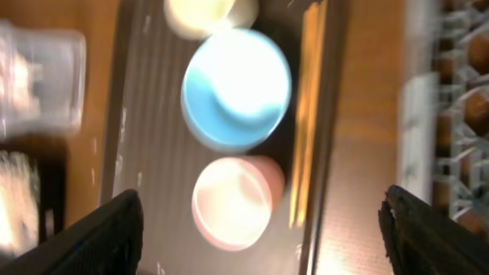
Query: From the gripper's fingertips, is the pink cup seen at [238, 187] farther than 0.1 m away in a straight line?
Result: Yes
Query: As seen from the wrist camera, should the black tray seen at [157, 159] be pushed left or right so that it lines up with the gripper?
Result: right
